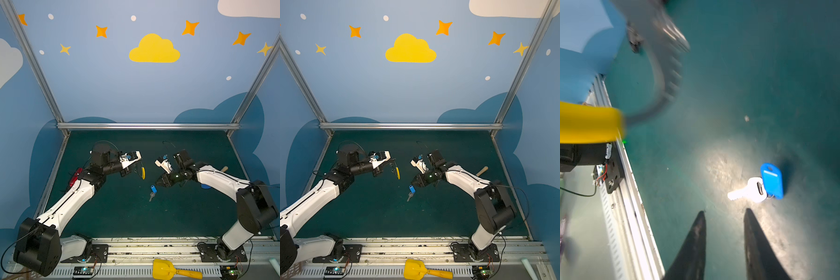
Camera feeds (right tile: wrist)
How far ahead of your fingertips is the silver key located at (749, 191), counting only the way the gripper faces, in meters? 0.080 meters
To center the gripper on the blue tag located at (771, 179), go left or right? right
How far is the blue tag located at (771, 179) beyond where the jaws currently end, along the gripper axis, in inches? 2.4 inches
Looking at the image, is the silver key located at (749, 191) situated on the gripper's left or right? right
